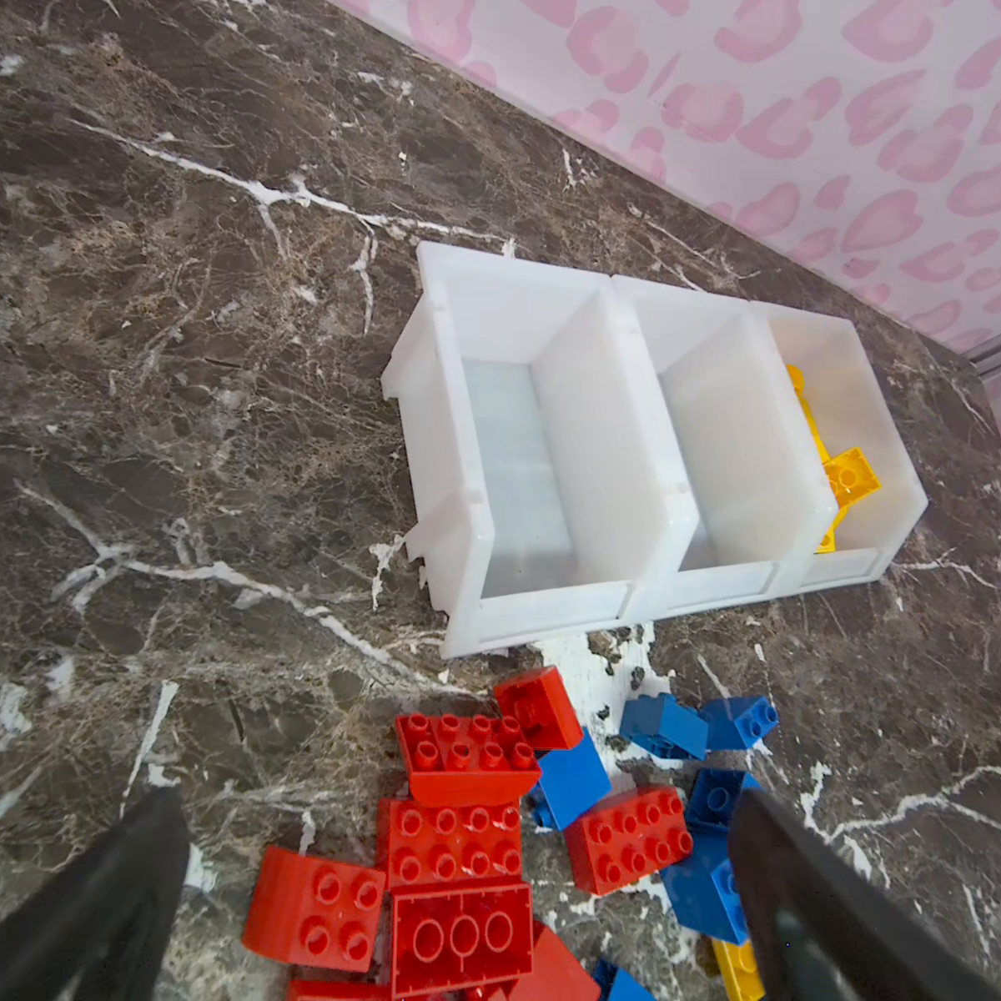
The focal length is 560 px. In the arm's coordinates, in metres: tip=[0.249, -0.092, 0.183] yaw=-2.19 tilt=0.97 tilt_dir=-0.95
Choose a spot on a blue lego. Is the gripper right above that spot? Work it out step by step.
Blue lego: pixel (659, 724)
Spot straight below the gripper: (277, 786)
Gap right in the picture ≈ 0.187 m
Gap up in the picture ≈ 0.027 m
Picture right, in the arm's axes = (cos(yaw), sin(yaw)) = (cos(-2.19), sin(-2.19)) = (-0.580, -0.814)
Picture up, in the arm's axes = (-sin(yaw), cos(yaw)) = (0.814, -0.580)
Move = gap right · picture right + gap up · picture up = 0.187 · (-0.580, -0.814) + 0.027 · (0.814, -0.580) = (-0.086, -0.168) m
Target = tip + move = (0.249, -0.092) + (-0.086, -0.168) = (0.163, -0.260) m
Distance to move = √((-0.086)² + (-0.168)²) = 0.189 m
Lined up (within 0.02 m)? 0.189 ≥ 0.02, so no
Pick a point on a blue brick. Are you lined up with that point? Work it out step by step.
Blue brick: pixel (575, 783)
Spot straight below the gripper: (277, 786)
Gap right in the picture ≈ 0.142 m
Gap up in the picture ≈ 0.001 m
Picture right, in the arm's axes = (cos(yaw), sin(yaw)) = (cos(-2.19), sin(-2.19)) = (-0.580, -0.814)
Picture up, in the arm's axes = (-sin(yaw), cos(yaw)) = (0.814, -0.580)
Move = gap right · picture right + gap up · picture up = 0.142 · (-0.580, -0.814) + 0.001 · (0.814, -0.580) = (-0.082, -0.116) m
Target = tip + move = (0.249, -0.092) + (-0.082, -0.116) = (0.167, -0.208) m
Distance to move = √((-0.082)² + (-0.116)²) = 0.142 m
Lined up (within 0.02 m)? 0.142 ≥ 0.02, so no
